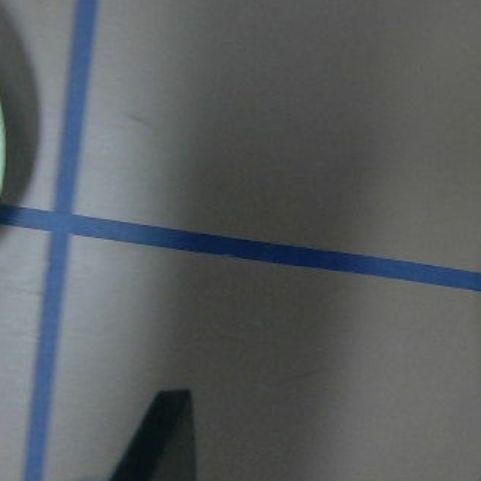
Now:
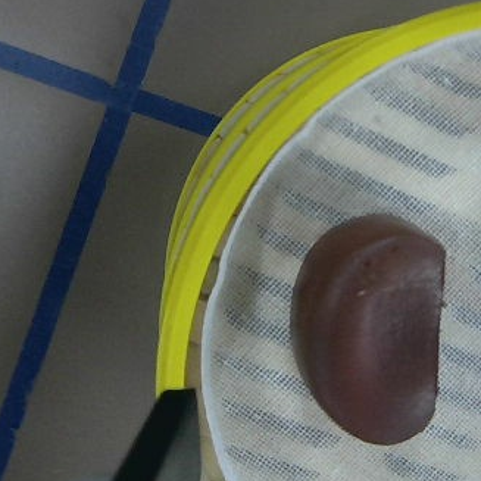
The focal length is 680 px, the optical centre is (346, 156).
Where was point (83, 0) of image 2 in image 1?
out of view
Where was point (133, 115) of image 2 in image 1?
out of view
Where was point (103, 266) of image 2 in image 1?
out of view
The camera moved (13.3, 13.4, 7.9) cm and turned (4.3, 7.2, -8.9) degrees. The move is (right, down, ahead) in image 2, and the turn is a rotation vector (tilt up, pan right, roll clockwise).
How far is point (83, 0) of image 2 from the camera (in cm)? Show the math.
Match in image 1: out of view, so can't triangulate
Depth ≈ 27.9 cm
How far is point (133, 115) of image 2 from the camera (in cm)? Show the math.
Match in image 1: out of view, so can't triangulate
Depth ≈ 28.8 cm
